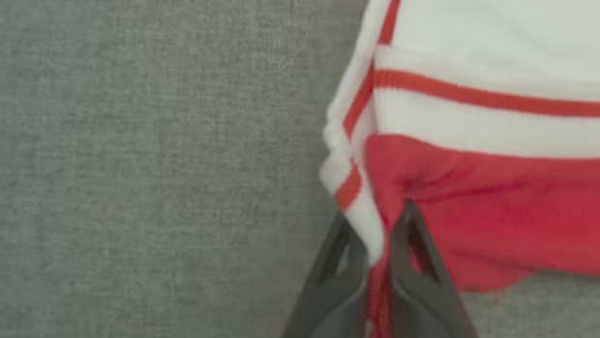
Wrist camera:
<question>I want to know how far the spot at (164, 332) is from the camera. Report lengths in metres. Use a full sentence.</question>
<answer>The picture puts the spot at (164, 332) at a depth of 0.115 m.</answer>
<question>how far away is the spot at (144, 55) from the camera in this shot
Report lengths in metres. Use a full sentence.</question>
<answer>Along the camera's viewing axis, the spot at (144, 55) is 0.127 m out.</answer>
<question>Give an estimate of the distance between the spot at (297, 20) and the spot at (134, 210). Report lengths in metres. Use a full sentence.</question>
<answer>The segment joining the spot at (297, 20) and the spot at (134, 210) has a length of 0.064 m.</answer>
